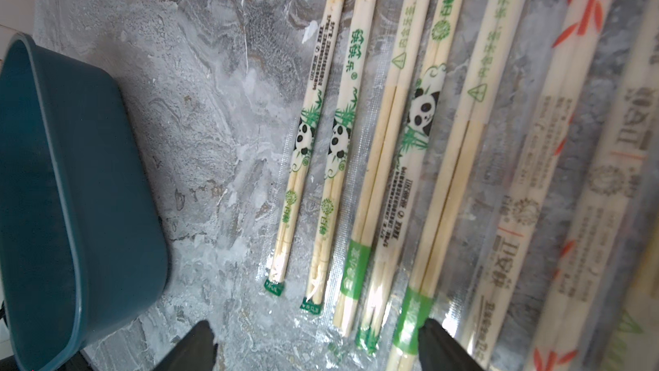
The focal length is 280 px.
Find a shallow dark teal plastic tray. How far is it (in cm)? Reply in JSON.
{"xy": [78, 231], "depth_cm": 17.4}
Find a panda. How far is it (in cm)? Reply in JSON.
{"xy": [423, 103], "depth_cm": 12.3}
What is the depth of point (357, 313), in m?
0.144
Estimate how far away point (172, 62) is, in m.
0.225
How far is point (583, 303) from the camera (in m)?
0.097
